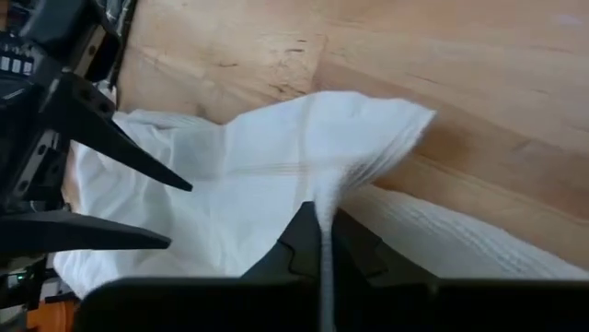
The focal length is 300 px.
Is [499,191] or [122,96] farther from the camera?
[122,96]

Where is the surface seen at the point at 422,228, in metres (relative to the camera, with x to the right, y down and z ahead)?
(0.049, 0.023, 0.109)

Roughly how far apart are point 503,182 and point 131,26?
416 millimetres

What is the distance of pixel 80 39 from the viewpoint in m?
0.16

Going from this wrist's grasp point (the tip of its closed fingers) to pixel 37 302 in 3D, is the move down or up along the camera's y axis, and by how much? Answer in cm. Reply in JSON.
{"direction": "down", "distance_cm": 27.5}

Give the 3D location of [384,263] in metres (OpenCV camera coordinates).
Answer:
(0.019, 0.020, 0.061)

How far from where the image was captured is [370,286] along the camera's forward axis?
5.7 cm

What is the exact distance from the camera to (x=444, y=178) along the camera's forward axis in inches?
4.30

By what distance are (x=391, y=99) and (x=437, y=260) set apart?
0.07 m

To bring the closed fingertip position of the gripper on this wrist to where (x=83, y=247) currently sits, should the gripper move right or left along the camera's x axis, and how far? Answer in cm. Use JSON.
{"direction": "left", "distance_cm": 11.8}

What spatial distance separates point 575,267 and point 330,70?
0.12 meters

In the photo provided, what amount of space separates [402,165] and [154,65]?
28.3 cm

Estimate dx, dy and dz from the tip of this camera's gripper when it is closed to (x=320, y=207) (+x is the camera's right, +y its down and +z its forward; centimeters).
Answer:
(-0.1, -0.5, -1.3)

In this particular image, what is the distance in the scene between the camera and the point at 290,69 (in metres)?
0.17

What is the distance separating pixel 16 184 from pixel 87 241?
46 mm

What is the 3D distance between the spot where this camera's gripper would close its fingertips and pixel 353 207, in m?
0.02

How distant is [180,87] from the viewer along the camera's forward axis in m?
0.26

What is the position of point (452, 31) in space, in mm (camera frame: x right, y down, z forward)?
(61, -51, 111)

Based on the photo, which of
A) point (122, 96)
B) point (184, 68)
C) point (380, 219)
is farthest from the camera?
point (122, 96)

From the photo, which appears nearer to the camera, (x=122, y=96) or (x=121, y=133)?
(x=121, y=133)

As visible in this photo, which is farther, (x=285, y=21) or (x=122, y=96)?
(x=122, y=96)

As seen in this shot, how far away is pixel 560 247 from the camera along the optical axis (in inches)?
3.36

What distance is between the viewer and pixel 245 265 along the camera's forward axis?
16.2 centimetres

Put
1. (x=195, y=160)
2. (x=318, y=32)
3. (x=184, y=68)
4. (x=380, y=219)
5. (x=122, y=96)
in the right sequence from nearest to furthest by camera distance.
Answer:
(x=380, y=219)
(x=318, y=32)
(x=195, y=160)
(x=184, y=68)
(x=122, y=96)

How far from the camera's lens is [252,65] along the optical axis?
19.5 centimetres

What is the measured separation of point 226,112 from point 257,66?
0.04 metres

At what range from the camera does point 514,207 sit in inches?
3.69
